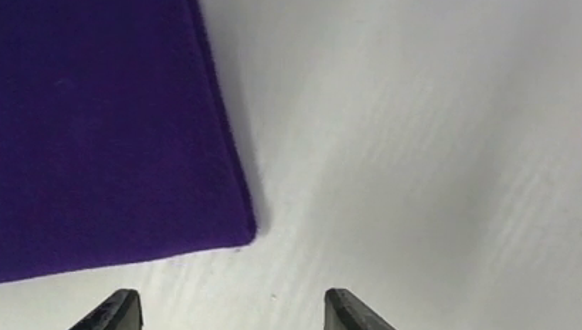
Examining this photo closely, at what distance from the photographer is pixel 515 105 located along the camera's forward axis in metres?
0.19

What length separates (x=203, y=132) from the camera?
21.0 cm

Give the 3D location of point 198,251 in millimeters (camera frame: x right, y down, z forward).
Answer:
(-34, 31, 220)

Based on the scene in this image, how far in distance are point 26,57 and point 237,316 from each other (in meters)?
0.12

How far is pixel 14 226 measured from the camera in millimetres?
231

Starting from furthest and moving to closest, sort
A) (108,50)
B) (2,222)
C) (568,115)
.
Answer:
(2,222), (108,50), (568,115)

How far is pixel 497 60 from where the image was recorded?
0.19 meters

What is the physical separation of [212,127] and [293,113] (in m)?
0.03

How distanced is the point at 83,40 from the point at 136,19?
2.1cm

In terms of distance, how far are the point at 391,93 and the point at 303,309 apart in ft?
0.26

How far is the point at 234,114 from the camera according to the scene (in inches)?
8.26

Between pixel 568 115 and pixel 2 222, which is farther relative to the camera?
pixel 2 222

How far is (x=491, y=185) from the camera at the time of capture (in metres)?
0.19

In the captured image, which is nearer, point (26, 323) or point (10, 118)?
point (10, 118)

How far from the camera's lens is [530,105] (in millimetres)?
189

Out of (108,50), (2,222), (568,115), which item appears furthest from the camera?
(2,222)

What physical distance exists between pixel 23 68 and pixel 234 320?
0.390ft

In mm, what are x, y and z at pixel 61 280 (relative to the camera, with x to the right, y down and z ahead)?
(-92, 46, 236)

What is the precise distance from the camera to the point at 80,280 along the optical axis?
234 millimetres

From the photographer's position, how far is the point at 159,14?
0.671ft

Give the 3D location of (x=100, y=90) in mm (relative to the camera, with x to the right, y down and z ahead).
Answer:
(-67, -26, 212)

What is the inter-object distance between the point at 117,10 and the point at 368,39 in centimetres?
8.3

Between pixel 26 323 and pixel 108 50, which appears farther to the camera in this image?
pixel 26 323
